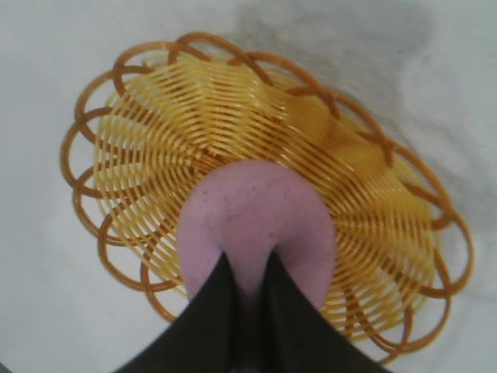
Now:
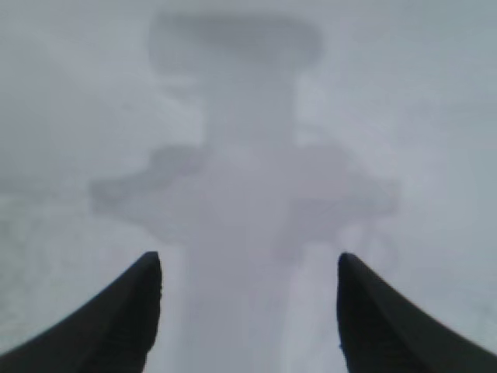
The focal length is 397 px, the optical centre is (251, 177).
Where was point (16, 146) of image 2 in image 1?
[482, 116]
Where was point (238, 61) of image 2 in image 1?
out of view
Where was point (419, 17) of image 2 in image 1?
out of view
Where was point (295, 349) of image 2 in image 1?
out of view
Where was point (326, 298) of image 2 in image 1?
out of view
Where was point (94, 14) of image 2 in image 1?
out of view
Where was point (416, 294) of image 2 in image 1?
out of view
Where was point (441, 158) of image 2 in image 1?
out of view
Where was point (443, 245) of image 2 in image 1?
out of view
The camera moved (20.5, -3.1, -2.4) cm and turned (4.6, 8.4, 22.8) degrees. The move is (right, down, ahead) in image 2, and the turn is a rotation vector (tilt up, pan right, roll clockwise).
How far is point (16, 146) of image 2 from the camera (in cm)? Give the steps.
Match in image 1: (482, 116)
Lens distortion: small
With the camera's turn undone = (482, 116) rotated by (-4.6, -8.4, -22.8) degrees = (377, 83)
Parallax in x = 377 - 16 = 361 px
Pixels from centre = 377 - 251 = 126 px
Depth = (focal length * move right - pixels from centre * move ahead) / parallax = (397 * 20.5 - 126 * (-2.4)) / 361 = (8138.5 - (-302.4)) / 361 = 8440.9 / 361 = 23.4 cm
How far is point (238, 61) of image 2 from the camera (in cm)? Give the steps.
Match in image 1: out of view, so can't triangulate
Estimated depth: about 23.1 cm
